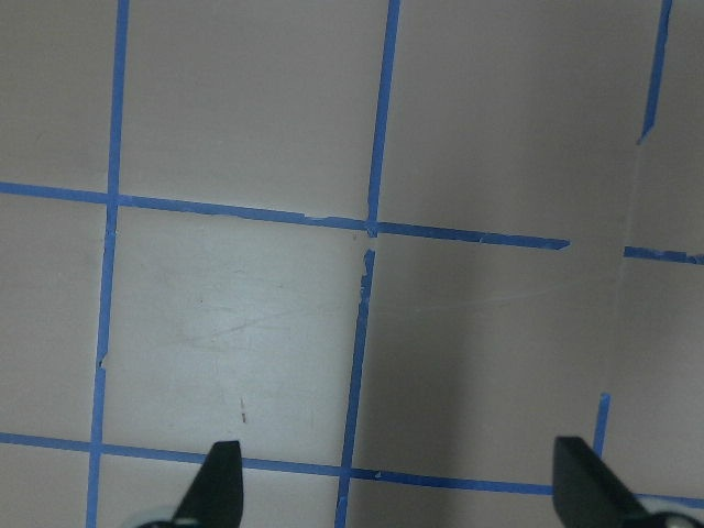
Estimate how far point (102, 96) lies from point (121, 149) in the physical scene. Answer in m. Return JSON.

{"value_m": 0.049}

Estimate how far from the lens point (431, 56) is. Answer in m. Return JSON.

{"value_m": 0.456}

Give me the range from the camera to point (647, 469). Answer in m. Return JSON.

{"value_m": 0.494}

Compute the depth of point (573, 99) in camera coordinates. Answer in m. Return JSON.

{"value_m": 0.460}

